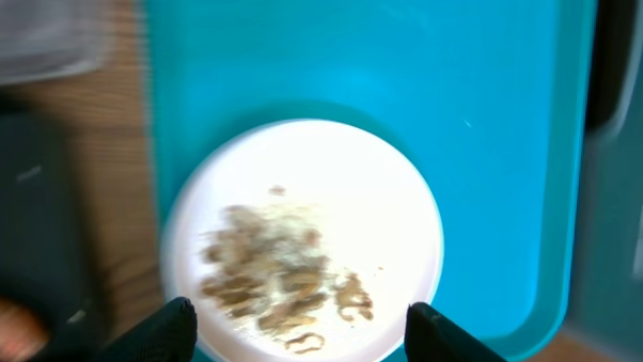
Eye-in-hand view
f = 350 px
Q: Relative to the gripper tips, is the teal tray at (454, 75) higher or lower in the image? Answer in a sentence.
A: In the image, the teal tray at (454, 75) appears higher than the gripper tips.
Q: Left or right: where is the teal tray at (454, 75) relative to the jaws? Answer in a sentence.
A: With respect to the fingers, the teal tray at (454, 75) is located on the right.
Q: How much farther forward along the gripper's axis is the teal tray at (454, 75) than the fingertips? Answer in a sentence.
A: The along-axis distance from the fingertips to the teal tray at (454, 75) works out to 19.5 centimetres.
